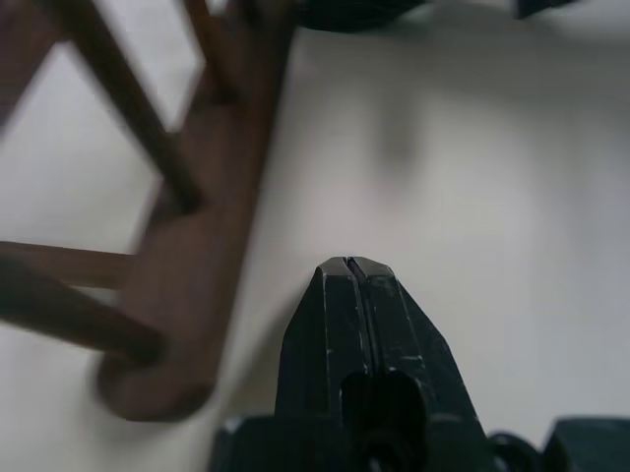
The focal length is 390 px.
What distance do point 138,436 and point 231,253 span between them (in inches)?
1.88

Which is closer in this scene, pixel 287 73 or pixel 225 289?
pixel 225 289

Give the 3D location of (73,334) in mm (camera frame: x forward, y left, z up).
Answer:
(74, 47, -19)

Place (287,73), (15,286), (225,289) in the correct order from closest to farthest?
(15,286)
(225,289)
(287,73)

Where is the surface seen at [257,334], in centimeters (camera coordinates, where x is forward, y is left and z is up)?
(10.0, 1.5, -2.5)

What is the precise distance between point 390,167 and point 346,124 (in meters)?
0.022

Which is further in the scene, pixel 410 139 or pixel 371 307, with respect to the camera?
pixel 410 139

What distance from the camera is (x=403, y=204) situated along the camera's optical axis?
117mm

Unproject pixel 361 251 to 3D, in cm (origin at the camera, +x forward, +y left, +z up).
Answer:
(11.3, -1.4, -0.4)

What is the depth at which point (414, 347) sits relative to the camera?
0.065 m

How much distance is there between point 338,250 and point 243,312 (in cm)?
3.2

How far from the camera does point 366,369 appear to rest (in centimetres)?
6.2

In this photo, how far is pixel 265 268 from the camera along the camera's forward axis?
0.355 ft

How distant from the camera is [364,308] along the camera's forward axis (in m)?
0.072

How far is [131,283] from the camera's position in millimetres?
95

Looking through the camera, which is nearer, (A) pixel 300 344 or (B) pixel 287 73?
(A) pixel 300 344

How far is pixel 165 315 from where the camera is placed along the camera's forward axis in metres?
0.091

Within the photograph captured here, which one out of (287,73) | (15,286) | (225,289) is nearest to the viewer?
(15,286)

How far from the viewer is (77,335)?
7.4 cm

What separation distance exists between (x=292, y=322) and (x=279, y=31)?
0.367 ft

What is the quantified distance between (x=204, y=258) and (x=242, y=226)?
0.048 ft

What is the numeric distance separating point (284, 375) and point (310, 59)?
0.121 metres

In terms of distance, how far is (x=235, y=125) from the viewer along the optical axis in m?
0.113
